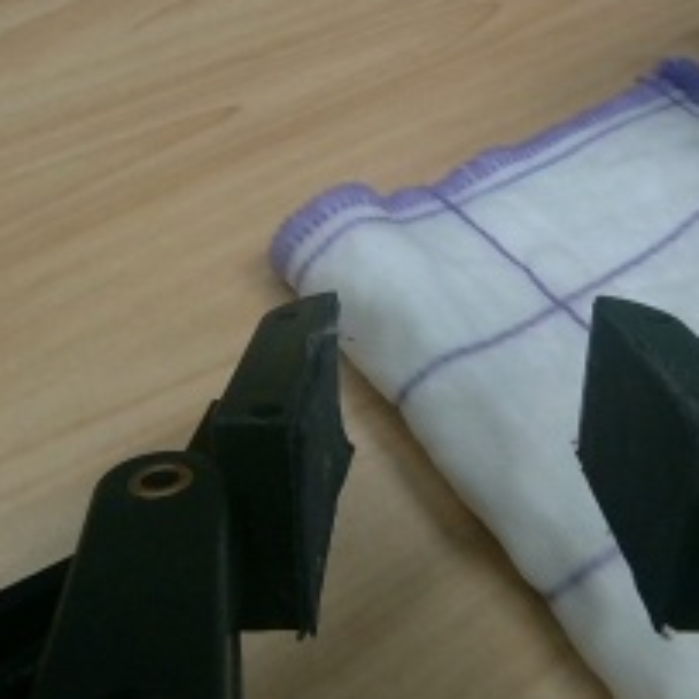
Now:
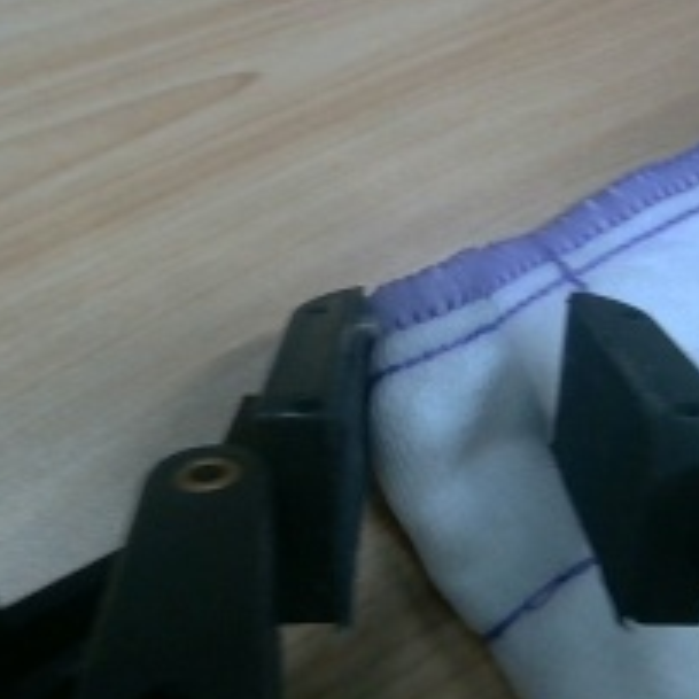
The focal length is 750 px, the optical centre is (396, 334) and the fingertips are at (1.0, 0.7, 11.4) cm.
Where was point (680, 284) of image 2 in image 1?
[525, 210]
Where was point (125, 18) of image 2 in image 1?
[146, 76]
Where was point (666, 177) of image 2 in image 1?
[518, 149]
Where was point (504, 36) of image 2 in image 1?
[415, 72]
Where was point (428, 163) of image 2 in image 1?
[359, 156]
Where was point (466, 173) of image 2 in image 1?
[384, 161]
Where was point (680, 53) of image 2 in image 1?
[543, 76]
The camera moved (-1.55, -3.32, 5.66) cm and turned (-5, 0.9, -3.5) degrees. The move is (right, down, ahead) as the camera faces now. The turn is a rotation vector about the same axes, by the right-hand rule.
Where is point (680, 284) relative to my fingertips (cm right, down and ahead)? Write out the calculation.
Same point in image 1: (525, 210)
Lens distortion: small
With the camera's turn undone = (525, 210) rotated by (5, -0.9, 3.5) degrees = (525, 150)
Disparity in x = 525 - 680 = -155 px
Pixels from centre = 525 - 396 = 129 px
Depth = (focal length · move right - pixels from centre · move ahead) / disparity = (750 · (-1.55) - 129 · 5.66) / (-155) = (-1162.5 - 730.14) / (-155) = -1892.64 / (-155) = 12.2 cm
Right of the camera = (x - centre x) · depth / focal length = (680 - 396) · 12.2 / 750 = 4.6 cm
Down from the camera = (y - centre y) · depth / focal length = (284 - 334) · 12.2 / 750 = -0.8 cm
From the fingertips = (right, down, depth) - fingertips = (4.6, -0.8, 12.2) - (1.0, 0.7, 11.4) = (3.6, -1.5, 0.8) cm
Between the fingers? maybe
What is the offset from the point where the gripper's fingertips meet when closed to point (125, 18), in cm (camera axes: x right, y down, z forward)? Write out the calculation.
Same point in image 1: (146, 76)
Lens distortion: small
With the camera's turn undone = (146, 76) rotated by (5, -0.9, 3.5) degrees = (143, -17)
Disparity in y = -17 - 18 = -35 px
Pixels from centre = -17 - 334 = -351 px
Depth = (focal length · move down - pixels from centre · move ahead) / disparity = (750 · (-3.32) - (-351) · 5.66) / (-35) = (-2490 - (-1986.66)) / (-35) = -503.34 / (-35) = 14.4 cm
Right of the camera = (x - centre x) · depth / focal length = (125 - 396) · 14.4 / 750 = -5.2 cm
Down from the camera = (y - centre y) · depth / focal length = (18 - 334) · 14.4 / 750 = -6.1 cm
From the fingertips = (right, down, depth) - fingertips = (-5.2, -6.1, 14.4) - (1.0, 0.7, 11.4) = (-6.2, -6.8, 3.0) cm
Between the fingers? no
